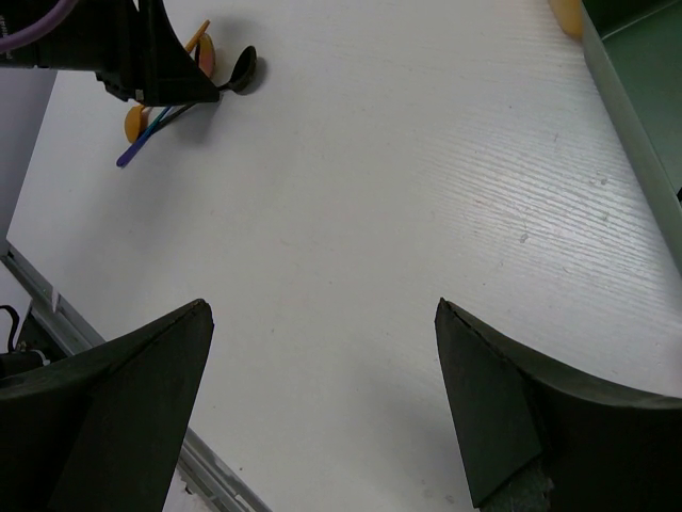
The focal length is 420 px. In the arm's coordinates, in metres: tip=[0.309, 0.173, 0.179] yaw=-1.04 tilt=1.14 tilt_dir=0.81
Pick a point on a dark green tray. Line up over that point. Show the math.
Dark green tray: at (633, 36)
Going straight down, the gripper lands at: (456, 323)
Offset right in the picture ≈ 0.118 m
Offset up in the picture ≈ 0.171 m
Picture right, in the arm's axes = (cos(yaw), sin(yaw)) = (cos(-1.04), sin(-1.04)) = (0.506, -0.862)
Picture up, in the arm's axes = (-sin(yaw), cos(yaw)) = (0.862, 0.506)
Move = offset right * picture right + offset up * picture up = 0.118 * (0.506, -0.862) + 0.171 * (0.862, 0.506) = (0.207, -0.015) m
Target = tip + move = (0.309, 0.173) + (0.207, -0.015) = (0.516, 0.158) m
Length of the move = sqrt(0.207^2 + (-0.015)^2) = 0.208 m
Lined up to begin with (within 0.02 m)? 0.208 >= 0.02, so no
